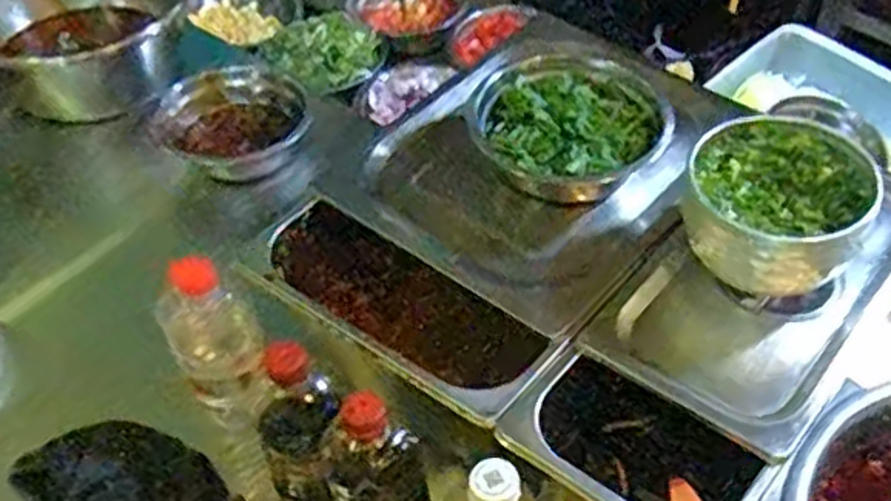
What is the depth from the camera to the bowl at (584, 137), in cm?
75.1
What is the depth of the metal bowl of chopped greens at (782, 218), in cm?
68.9
